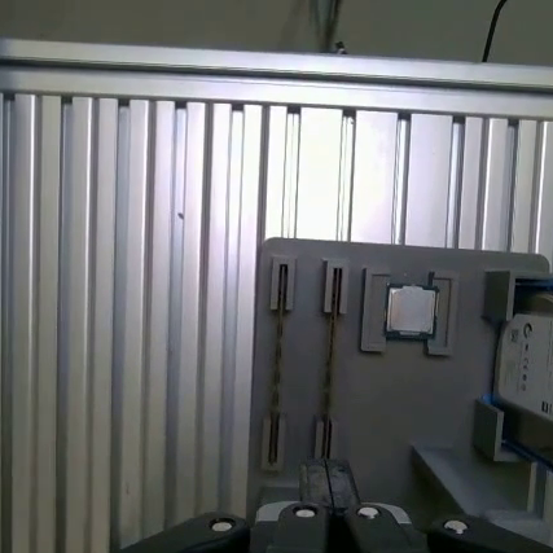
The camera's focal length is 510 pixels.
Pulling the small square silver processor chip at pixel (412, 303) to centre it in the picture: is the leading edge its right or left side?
Left.

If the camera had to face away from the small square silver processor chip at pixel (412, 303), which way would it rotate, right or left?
Left.

